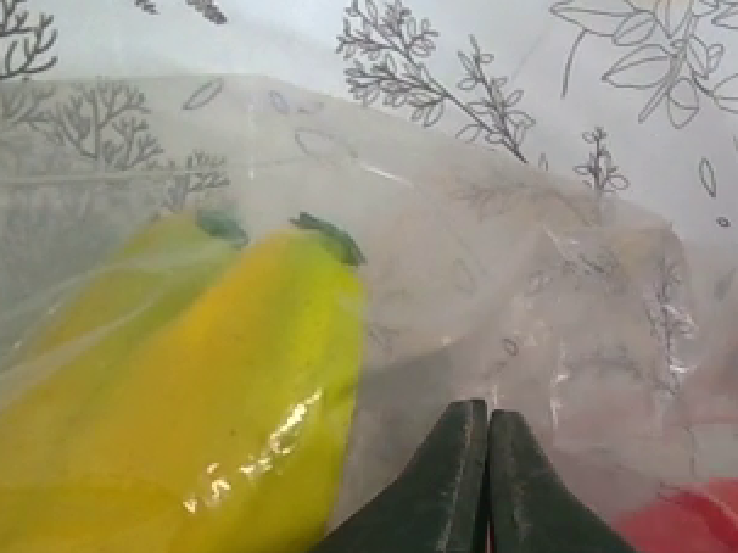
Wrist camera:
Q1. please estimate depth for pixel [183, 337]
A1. 10.4 centimetres

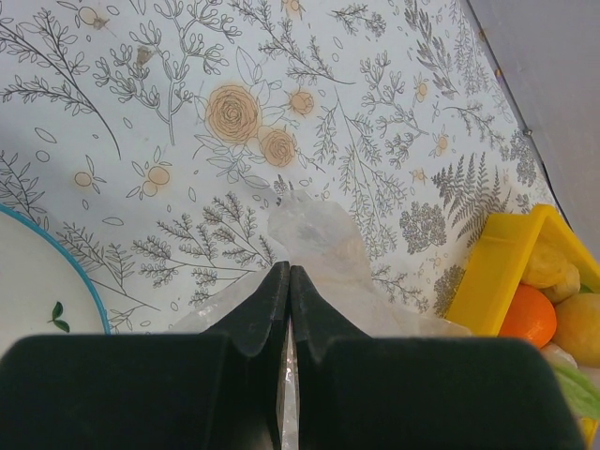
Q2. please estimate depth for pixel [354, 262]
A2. 32.4 centimetres

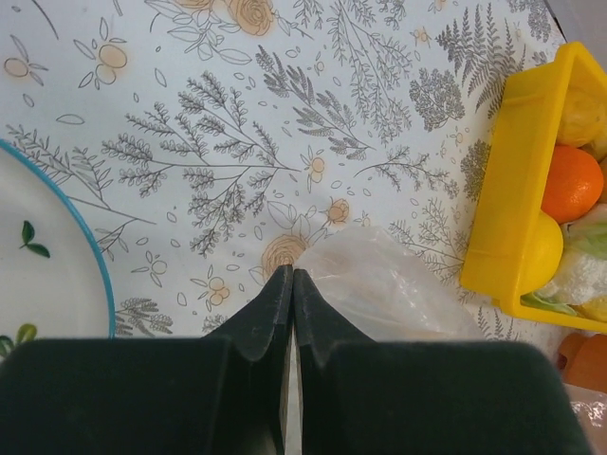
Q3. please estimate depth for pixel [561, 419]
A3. 2.9 centimetres

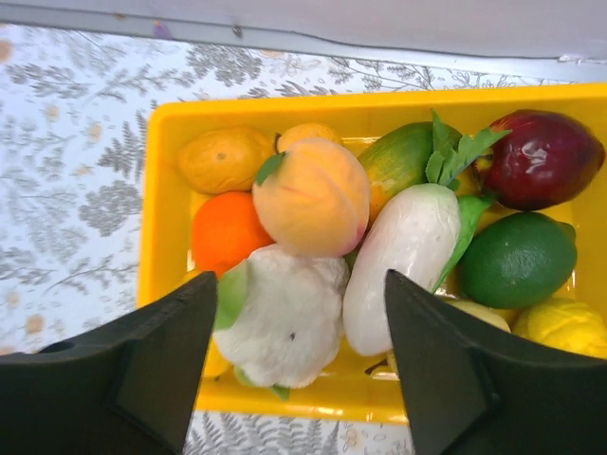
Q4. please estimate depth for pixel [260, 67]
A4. 37.1 centimetres

